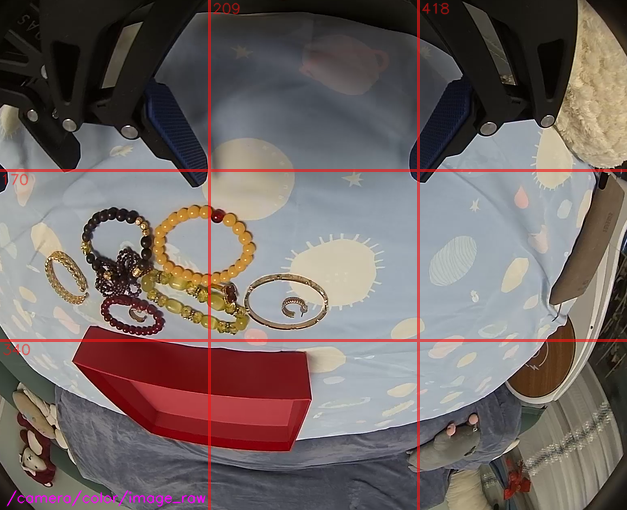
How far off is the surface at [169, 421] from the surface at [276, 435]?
18.5 cm.
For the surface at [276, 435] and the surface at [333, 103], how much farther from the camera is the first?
21.8 cm.
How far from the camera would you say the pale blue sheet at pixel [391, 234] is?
15.6 cm.
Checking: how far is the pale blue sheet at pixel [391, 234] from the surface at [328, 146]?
7.0 cm.
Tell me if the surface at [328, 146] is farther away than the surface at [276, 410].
No.
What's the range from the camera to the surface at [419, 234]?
15.8 cm.
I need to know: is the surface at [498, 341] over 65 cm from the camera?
No.
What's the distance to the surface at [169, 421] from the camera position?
30.0 cm.
